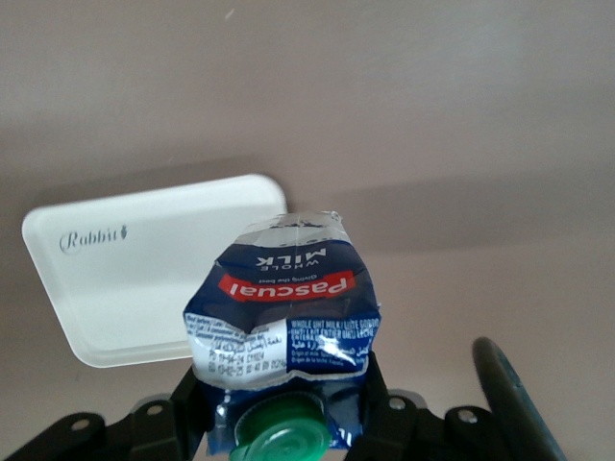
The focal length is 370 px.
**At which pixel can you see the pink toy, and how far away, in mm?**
not in the image

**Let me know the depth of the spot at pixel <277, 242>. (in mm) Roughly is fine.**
216 mm

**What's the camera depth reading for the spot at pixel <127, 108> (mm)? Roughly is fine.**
390 mm

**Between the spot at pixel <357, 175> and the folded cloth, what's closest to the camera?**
no folded cloth visible

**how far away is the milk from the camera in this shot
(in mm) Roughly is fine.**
125 mm

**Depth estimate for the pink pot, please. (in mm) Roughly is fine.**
no pink pot visible

